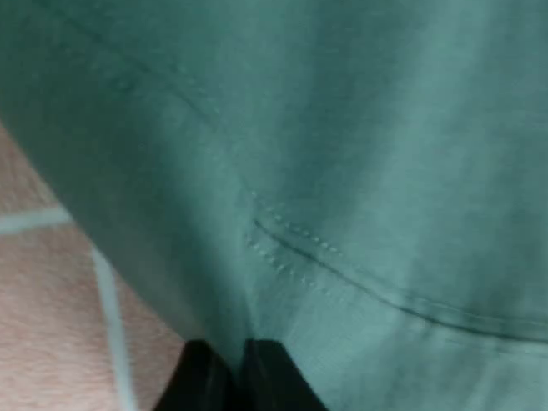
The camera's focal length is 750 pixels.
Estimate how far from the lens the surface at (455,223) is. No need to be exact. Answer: 16 cm
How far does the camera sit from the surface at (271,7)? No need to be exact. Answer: 14 cm
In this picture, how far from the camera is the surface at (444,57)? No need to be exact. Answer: 16 cm
